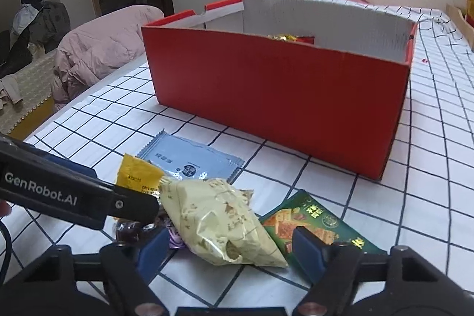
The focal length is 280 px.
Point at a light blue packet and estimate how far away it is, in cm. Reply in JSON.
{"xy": [185, 159], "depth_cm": 23.4}
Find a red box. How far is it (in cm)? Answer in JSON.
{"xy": [329, 100], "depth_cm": 19.8}
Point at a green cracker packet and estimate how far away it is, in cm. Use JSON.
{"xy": [300, 211], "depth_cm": 19.0}
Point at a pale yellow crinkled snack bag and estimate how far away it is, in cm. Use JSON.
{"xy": [211, 216], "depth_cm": 14.2}
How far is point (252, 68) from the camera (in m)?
0.223
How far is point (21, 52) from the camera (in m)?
1.358
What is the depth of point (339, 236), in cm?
17.0
